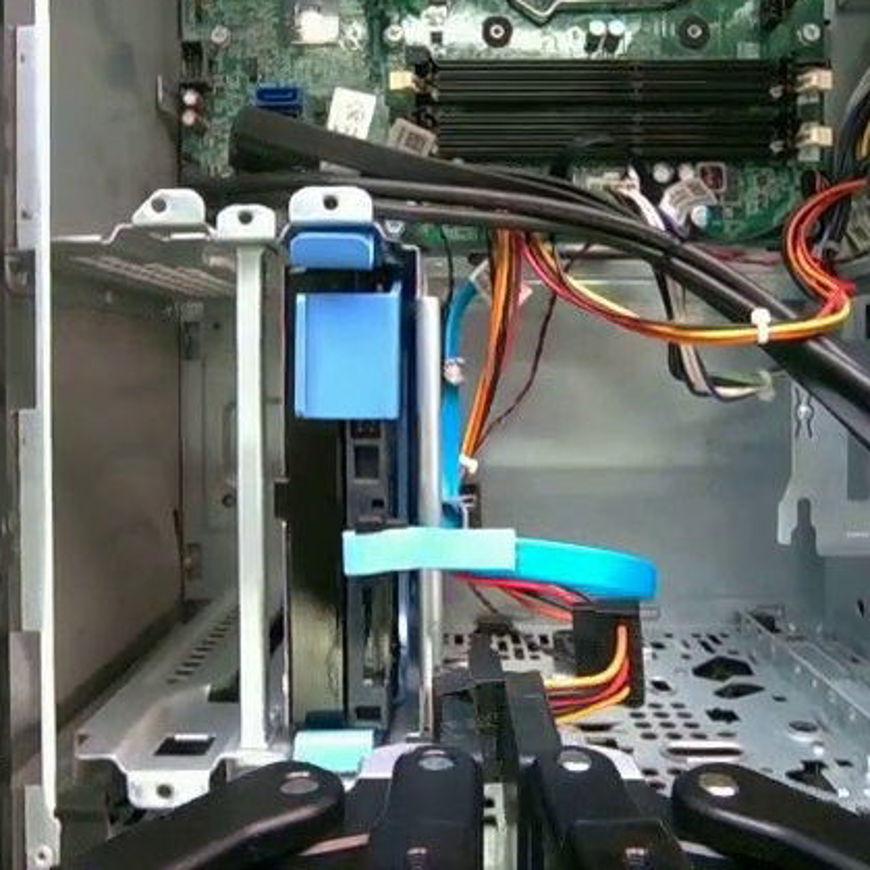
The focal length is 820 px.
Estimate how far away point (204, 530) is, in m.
0.326
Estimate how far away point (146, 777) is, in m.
0.171
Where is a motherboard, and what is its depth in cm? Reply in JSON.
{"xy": [594, 28], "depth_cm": 30.7}
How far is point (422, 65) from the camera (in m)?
0.296
